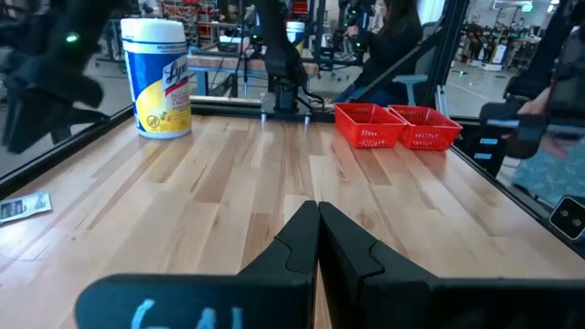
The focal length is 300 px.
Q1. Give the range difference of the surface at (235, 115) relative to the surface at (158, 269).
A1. Approximately 449 mm.

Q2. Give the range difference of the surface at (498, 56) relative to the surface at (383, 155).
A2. Approximately 3310 mm.

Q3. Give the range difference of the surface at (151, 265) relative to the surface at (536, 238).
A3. Approximately -78 mm.

